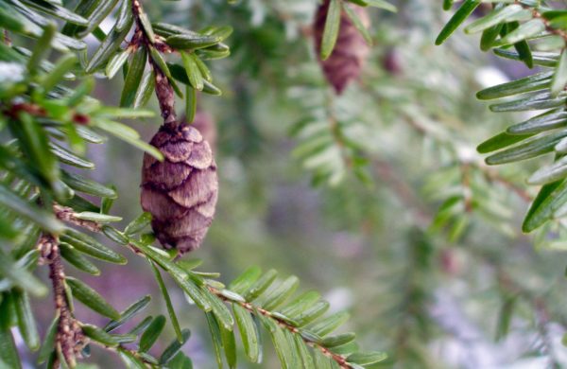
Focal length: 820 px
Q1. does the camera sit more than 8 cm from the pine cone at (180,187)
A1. Yes.

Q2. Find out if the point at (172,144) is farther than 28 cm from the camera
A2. No.

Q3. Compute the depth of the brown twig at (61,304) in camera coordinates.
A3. Approx. 11.4 cm.

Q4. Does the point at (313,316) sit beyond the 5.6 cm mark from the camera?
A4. Yes.

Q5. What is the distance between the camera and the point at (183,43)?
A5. Approx. 12.5 cm.

